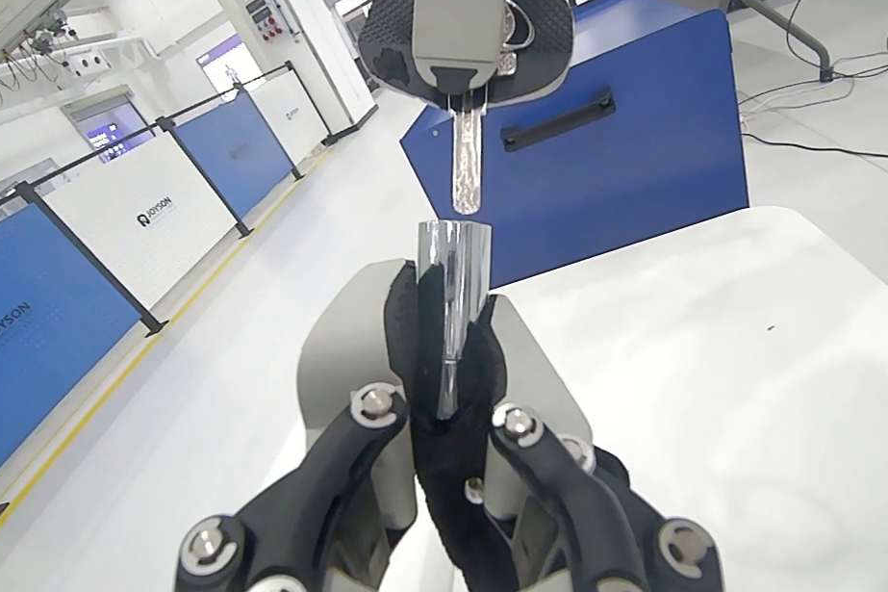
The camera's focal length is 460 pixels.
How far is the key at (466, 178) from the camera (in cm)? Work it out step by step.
True size: about 2.8 cm
Endpoints: (466, 215), (467, 112)
Size in pixels = sqrt((467 - 466)^2 + (215 - 112)^2) = 103 px
Distance from the camera = focal length * true size / size in pixels = 460 * 2.8 / 103 = 12.5 cm
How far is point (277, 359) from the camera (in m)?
2.102
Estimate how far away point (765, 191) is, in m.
1.608
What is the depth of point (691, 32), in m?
0.497
